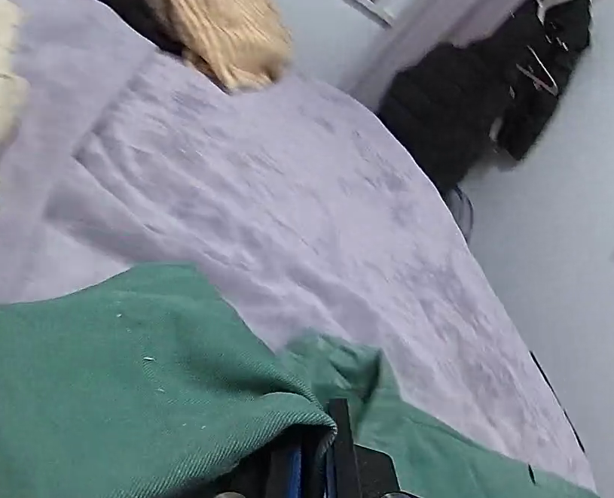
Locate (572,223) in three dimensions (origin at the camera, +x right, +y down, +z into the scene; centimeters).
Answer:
(99.6, -11.6, 154.3)

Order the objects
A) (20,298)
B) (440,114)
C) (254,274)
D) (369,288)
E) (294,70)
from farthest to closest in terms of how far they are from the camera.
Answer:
(440,114)
(294,70)
(369,288)
(254,274)
(20,298)

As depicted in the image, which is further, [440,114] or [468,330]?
[440,114]

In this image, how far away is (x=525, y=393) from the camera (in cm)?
62.4

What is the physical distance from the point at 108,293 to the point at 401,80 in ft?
5.97

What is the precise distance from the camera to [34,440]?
10.4cm

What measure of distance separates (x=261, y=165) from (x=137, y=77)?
26.0 cm

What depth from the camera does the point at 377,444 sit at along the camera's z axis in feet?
1.31

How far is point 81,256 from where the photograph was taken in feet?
1.20

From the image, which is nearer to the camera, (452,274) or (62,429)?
(62,429)

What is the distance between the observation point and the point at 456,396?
521mm

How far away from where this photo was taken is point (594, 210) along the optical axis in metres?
1.47

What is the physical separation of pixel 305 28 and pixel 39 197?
1616 millimetres

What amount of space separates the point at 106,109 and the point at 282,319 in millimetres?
355

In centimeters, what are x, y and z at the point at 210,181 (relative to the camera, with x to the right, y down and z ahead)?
(-12.3, -8.7, 58.1)

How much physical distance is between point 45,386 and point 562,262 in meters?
1.75

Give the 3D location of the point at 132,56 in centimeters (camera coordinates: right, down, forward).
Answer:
(-29.1, -32.8, 69.3)

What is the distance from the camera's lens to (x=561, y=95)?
65.65 inches

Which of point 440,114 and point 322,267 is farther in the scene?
point 440,114

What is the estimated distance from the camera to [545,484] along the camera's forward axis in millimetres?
476

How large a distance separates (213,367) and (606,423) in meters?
1.50

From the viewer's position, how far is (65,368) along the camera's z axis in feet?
0.40

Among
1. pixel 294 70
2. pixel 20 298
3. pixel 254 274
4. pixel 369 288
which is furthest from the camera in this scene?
pixel 294 70
